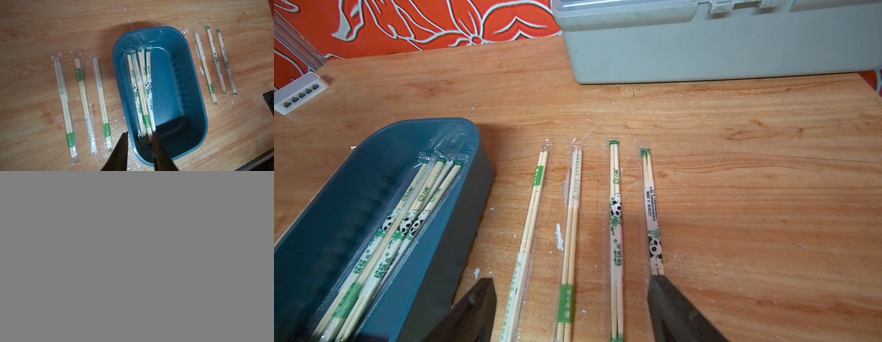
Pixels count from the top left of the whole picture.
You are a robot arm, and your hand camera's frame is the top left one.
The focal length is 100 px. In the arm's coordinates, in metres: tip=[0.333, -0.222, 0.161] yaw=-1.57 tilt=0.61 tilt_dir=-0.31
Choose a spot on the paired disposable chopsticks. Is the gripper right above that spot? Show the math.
Paired disposable chopsticks: pixel (142, 91)
Going straight down, the gripper lands at: (128, 118)
Error right in the image: about 0.038 m
Error up in the image: about 0.046 m
Image right, in the arm's axes = (cos(yaw), sin(yaw)) = (cos(-1.57), sin(-1.57)) = (0.001, -1.000)
Image up, in the arm's axes = (-sin(yaw), cos(yaw)) = (1.000, 0.001)
Move = error right * image right + error up * image up = 0.038 * (0.001, -1.000) + 0.046 * (1.000, 0.001) = (0.046, -0.038) m
Target = tip + move = (0.333, -0.222) + (0.046, -0.038) = (0.379, -0.260) m
Length of the move = sqrt(0.046^2 + (-0.038)^2) = 0.060 m
Lined up (within 0.02 m)? 0.060 >= 0.02, so no
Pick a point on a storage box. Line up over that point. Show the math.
Storage box: pixel (192, 103)
Going straight down, the gripper lands at: (128, 118)
Error right in the image: about 0.155 m
Error up in the image: about 0.018 m
Image right, in the arm's axes = (cos(yaw), sin(yaw)) = (cos(-1.57), sin(-1.57)) = (0.001, -1.000)
Image up, in the arm's axes = (-sin(yaw), cos(yaw)) = (1.000, 0.001)
Move = error right * image right + error up * image up = 0.155 * (0.001, -1.000) + 0.018 * (1.000, 0.001) = (0.018, -0.155) m
Target = tip + move = (0.333, -0.222) + (0.018, -0.155) = (0.351, -0.377) m
Length of the move = sqrt(0.018^2 + (-0.155)^2) = 0.156 m
Lined up before moving (within 0.02 m)? 0.156 >= 0.02, so no
